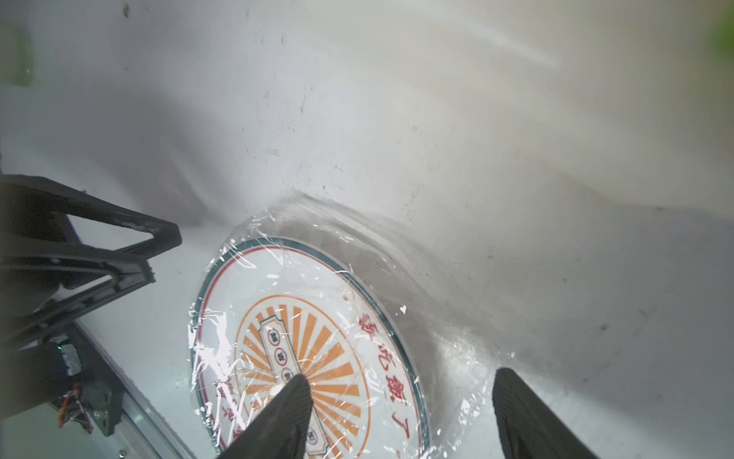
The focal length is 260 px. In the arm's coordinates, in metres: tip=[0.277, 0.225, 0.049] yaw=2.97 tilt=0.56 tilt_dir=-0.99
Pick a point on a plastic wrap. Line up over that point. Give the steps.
Plastic wrap: pixel (457, 345)
Spot straight below the gripper: (403, 335)
Error right in the image ≈ 0.026 m
Error up in the image ≈ -0.003 m
Image right, in the arm's axes = (cos(yaw), sin(yaw)) = (cos(2.97), sin(2.97)) = (-0.985, 0.171)
Image up, in the arm's axes = (-sin(yaw), cos(yaw)) = (-0.171, -0.985)
Move = error right * image right + error up * image up = 0.026 * (-0.985, 0.171) + (-0.003) * (-0.171, -0.985) = (-0.025, 0.007) m
Target = tip + move = (0.277, 0.225) + (-0.025, 0.007) = (0.252, 0.232) m
Length of the move = sqrt((-0.025)^2 + 0.007^2) = 0.026 m
Lined up before moving (within 0.02 m)? 0.026 >= 0.02, so no
